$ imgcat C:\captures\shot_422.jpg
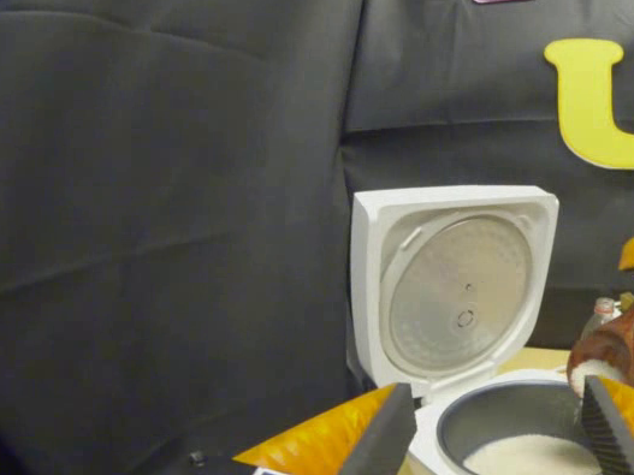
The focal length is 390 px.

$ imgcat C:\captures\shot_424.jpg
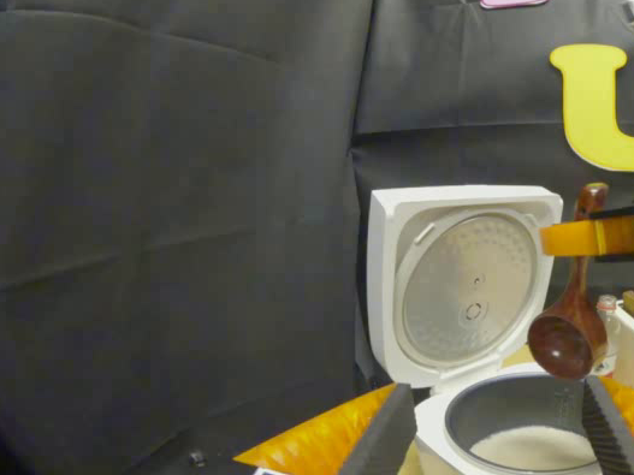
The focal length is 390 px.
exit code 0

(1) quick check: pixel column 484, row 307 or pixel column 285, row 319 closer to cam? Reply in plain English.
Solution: Pixel column 484, row 307, it seems.
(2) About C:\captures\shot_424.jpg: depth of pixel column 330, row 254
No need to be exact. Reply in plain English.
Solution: It's roughly 93 cm from the lens.
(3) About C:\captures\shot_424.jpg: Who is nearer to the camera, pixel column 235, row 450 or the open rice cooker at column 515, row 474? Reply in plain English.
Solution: The open rice cooker at column 515, row 474 sits closer.
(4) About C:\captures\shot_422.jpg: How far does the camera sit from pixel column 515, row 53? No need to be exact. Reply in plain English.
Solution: The camera is 68 cm from pixel column 515, row 53.
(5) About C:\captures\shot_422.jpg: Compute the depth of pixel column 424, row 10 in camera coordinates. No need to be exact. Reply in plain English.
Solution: The depth is 82 cm.
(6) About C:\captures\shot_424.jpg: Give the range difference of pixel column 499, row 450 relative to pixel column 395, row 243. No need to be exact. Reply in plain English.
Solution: by 6 cm
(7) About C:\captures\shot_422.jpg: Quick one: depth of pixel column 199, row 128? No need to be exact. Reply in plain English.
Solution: Somewhere near 71 cm.
